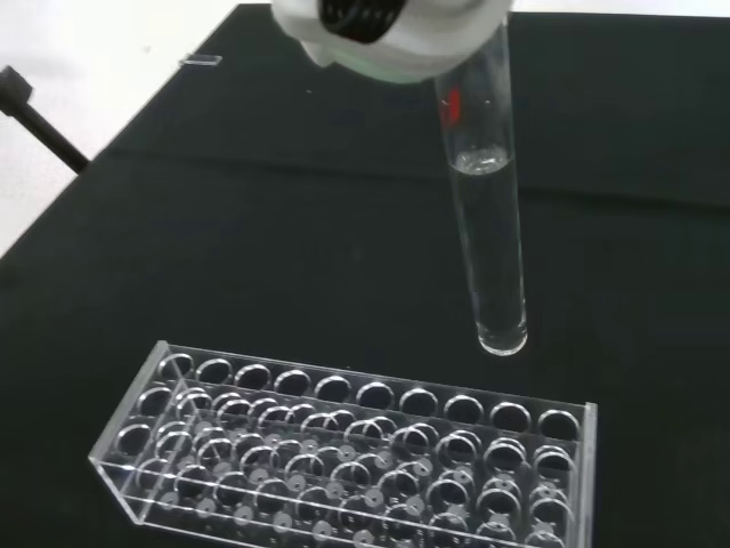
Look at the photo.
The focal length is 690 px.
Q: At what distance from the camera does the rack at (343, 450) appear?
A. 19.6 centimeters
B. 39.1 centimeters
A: B
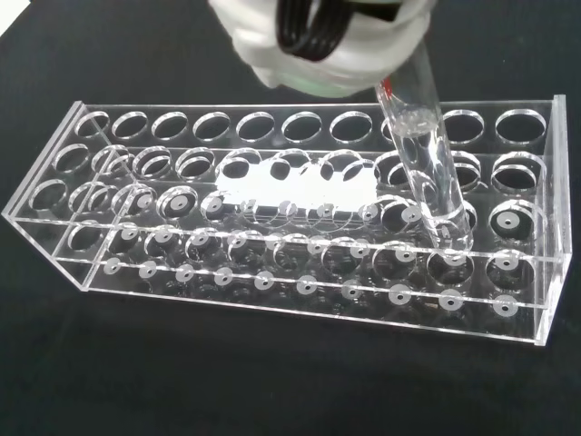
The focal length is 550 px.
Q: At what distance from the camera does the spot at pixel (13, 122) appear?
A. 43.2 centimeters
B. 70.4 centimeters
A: A
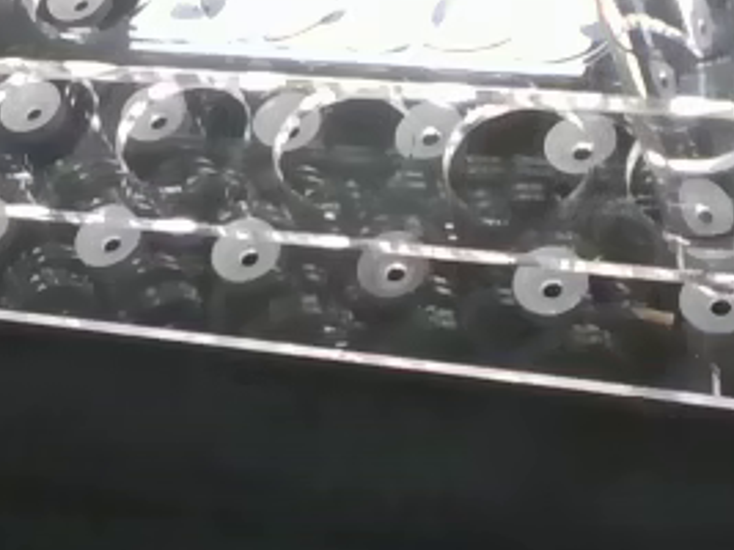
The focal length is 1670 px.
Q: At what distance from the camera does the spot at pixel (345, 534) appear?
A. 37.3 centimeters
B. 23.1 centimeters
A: B
